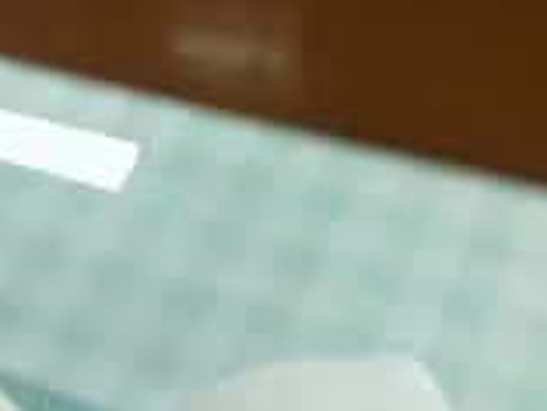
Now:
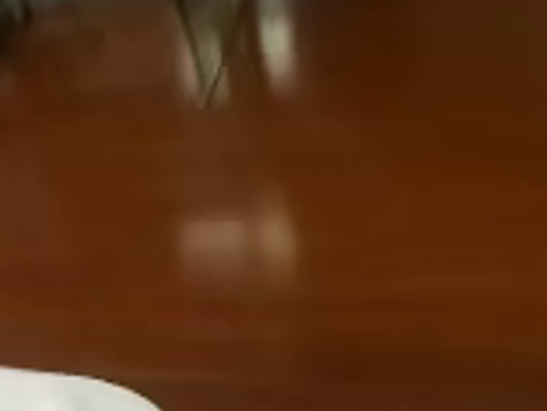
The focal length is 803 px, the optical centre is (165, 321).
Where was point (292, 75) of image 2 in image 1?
out of view
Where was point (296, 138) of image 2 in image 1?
out of view
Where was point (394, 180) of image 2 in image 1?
out of view
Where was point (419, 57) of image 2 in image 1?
out of view
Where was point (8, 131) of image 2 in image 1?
out of view
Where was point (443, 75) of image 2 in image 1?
out of view
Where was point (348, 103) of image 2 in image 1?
out of view
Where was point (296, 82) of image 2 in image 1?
out of view
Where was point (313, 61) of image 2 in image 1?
out of view
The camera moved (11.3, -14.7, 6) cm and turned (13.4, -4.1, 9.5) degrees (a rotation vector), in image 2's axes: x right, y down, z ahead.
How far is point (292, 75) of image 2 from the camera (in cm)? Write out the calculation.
In image 1: out of view, so can't triangulate
Estimated depth ~ 117.5 cm
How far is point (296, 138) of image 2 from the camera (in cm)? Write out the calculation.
In image 1: out of view, so can't triangulate
Estimated depth ~ 107.7 cm
